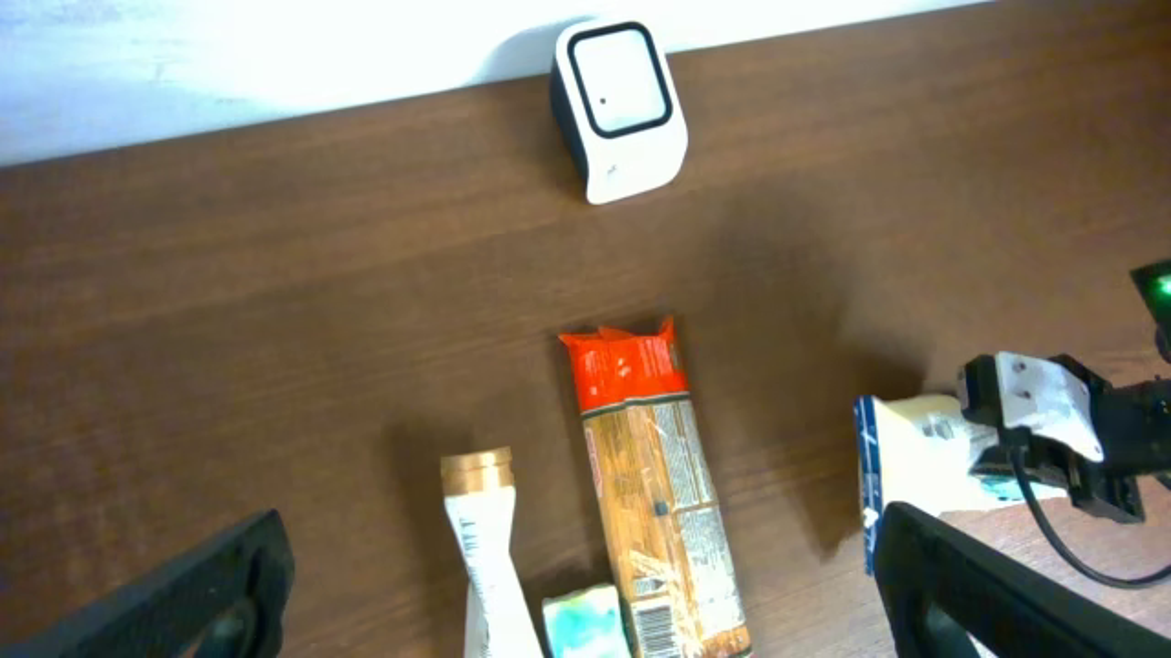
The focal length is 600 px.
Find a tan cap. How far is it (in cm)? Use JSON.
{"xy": [478, 472], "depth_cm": 38.9}
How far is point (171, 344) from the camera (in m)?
0.43
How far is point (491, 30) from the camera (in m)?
0.48
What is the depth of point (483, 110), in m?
0.53
